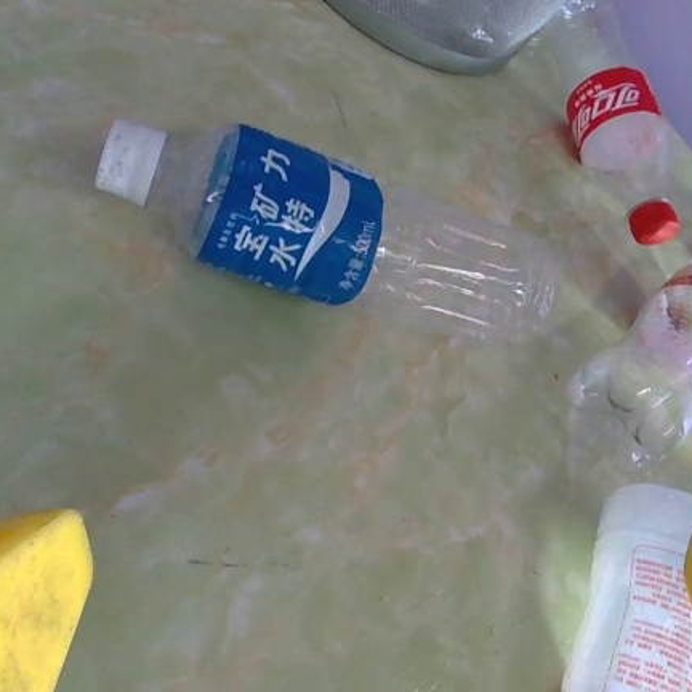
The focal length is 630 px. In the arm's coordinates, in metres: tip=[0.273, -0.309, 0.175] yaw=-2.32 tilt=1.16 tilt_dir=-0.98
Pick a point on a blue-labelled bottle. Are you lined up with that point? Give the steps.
Blue-labelled bottle: at (290, 215)
Going straight down, the gripper lands at: (171, 623)
Error right in the picture ≈ 0.007 m
Error up in the picture ≈ 0.141 m
Picture right, in the arm's axes = (cos(yaw), sin(yaw)) = (cos(-2.32), sin(-2.32)) = (-0.681, -0.732)
Picture up, in the arm's axes = (-sin(yaw), cos(yaw)) = (0.732, -0.681)
Move = error right × picture right + error up × picture up = 0.007 × (-0.681, -0.732) + 0.141 × (0.732, -0.681) = (0.098, -0.101) m
Target = tip + move = (0.273, -0.309) + (0.098, -0.101) = (0.371, -0.410) m
Distance to move = √(0.098² + (-0.101)²) = 0.141 m
Lined up (within 0.02 m)? 0.141 ≥ 0.02, so no
